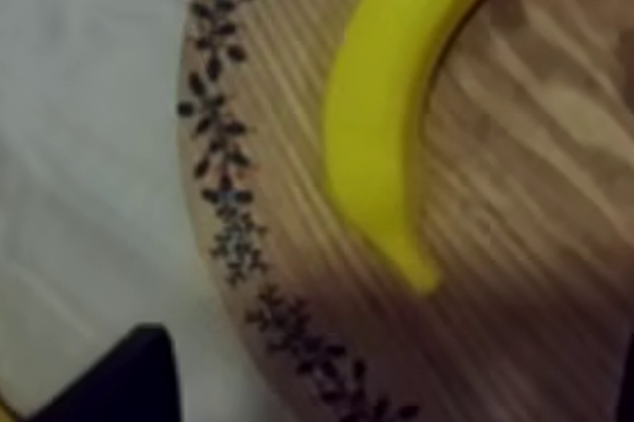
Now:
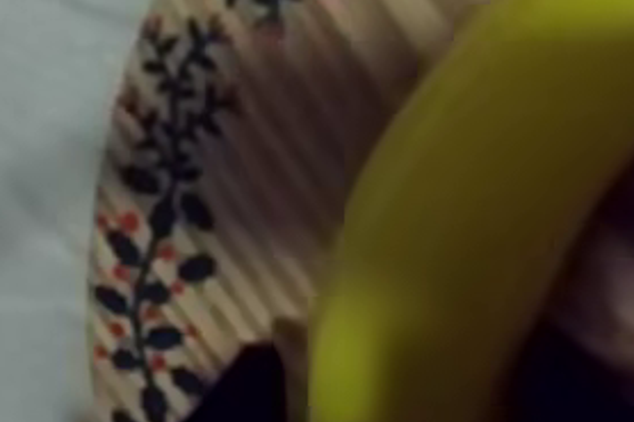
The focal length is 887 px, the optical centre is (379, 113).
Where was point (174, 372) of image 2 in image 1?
[224, 53]
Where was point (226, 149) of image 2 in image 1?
out of view
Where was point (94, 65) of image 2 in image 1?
out of view
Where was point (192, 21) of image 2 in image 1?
out of view
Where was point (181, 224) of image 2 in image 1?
out of view
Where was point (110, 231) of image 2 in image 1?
out of view
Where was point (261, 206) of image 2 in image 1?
out of view
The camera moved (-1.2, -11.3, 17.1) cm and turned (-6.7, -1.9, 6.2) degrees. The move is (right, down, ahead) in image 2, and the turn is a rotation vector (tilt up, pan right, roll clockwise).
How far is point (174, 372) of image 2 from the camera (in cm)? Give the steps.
Same point in image 1: (224, 53)
Lens distortion: too large to triangulate
Estimated depth ≈ 17.6 cm
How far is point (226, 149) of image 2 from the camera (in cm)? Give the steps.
Same point in image 1: out of view, so can't triangulate
Estimated depth ≈ 16.7 cm
